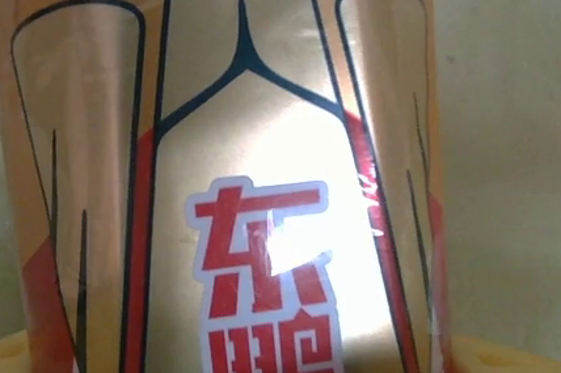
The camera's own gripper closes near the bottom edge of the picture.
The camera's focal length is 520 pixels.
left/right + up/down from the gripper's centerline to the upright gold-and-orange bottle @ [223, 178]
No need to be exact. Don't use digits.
Zero centimetres to the left, four centimetres up.
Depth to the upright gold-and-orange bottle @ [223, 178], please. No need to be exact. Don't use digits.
Seven centimetres.
